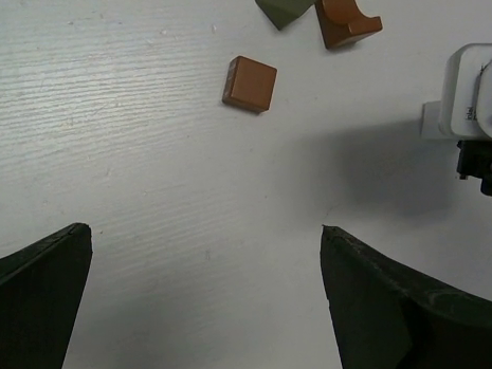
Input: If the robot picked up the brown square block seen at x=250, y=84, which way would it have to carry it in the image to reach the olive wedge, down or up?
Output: up
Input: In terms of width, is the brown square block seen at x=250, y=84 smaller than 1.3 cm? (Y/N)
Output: N
